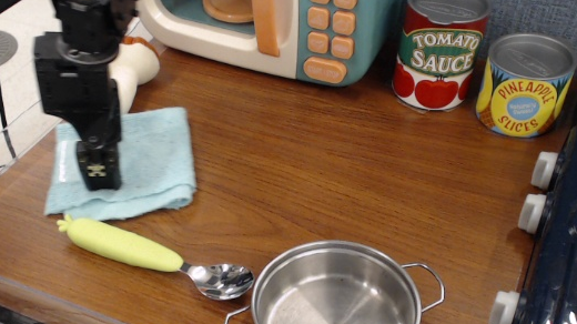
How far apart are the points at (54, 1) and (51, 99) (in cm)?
6.7
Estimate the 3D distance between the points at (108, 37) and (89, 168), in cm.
8.9
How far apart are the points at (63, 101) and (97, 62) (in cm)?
4.4
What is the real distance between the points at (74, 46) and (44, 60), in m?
0.021
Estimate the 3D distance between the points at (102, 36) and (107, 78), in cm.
3.3
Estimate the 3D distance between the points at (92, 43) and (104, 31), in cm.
1.2
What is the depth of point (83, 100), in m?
0.467
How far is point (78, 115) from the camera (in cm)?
46.7
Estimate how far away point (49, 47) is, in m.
0.443
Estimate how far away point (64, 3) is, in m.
0.419
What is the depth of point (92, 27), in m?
0.427
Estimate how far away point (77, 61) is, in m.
0.438
